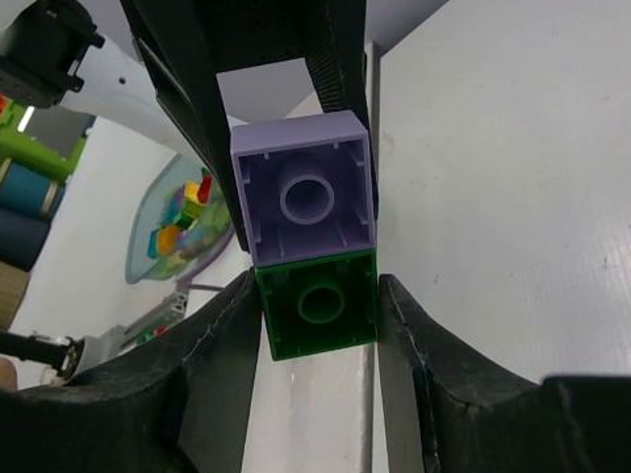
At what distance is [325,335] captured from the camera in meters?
0.145

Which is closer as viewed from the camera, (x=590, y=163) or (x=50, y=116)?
(x=590, y=163)

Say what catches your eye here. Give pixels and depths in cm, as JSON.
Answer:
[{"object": "green brick", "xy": [318, 305], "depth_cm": 14.0}]

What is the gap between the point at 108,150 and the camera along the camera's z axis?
1.988 metres

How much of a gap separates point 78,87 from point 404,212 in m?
0.340

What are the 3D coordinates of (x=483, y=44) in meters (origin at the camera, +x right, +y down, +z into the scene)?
(0.188, -0.216, 0.561)

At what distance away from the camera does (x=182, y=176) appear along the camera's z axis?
3.564 feet

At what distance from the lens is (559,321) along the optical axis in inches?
14.40

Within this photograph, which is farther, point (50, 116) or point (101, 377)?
point (50, 116)

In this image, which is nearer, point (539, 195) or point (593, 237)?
point (593, 237)

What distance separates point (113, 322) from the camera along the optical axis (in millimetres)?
1180

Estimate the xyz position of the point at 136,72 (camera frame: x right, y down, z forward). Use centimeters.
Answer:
(-16.5, -15.1, 47.6)

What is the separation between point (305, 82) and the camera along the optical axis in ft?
2.862

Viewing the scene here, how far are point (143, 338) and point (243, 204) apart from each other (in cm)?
98.7

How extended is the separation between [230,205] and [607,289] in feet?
0.990

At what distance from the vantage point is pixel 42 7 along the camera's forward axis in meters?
0.425

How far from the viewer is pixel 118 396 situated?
2.32 inches
